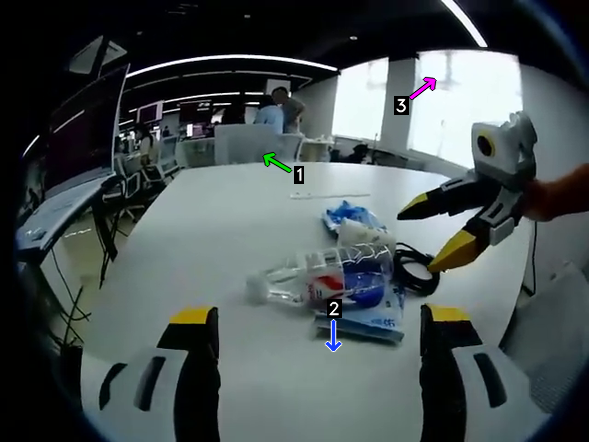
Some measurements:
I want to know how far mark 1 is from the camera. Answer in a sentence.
I'd say 125.1 centimeters.
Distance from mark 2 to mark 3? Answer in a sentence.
I'd say 328.3 centimeters.
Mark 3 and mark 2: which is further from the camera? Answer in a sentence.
I think mark 3.
